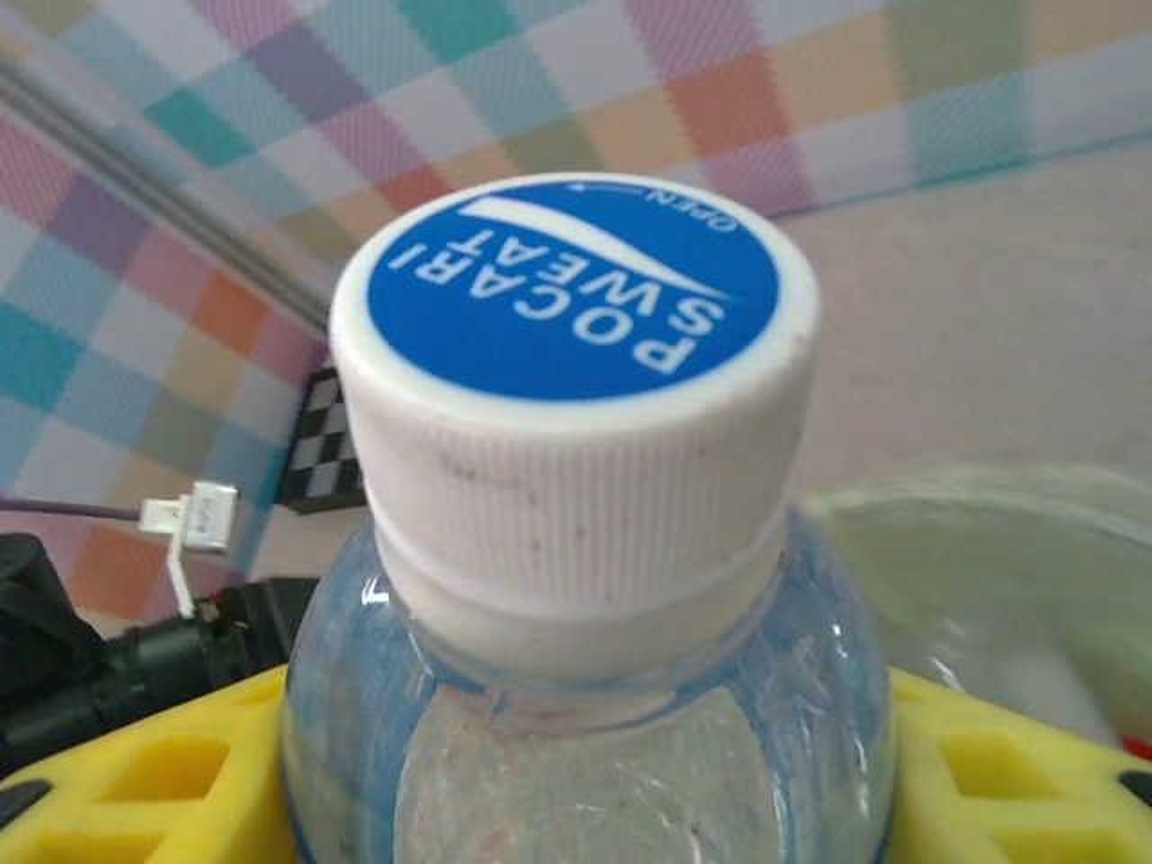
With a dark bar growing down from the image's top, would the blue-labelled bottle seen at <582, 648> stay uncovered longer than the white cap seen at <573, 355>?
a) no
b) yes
b) yes
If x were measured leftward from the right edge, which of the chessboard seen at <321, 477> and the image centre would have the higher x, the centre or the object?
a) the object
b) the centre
a) the object
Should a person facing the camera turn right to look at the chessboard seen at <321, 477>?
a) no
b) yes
b) yes
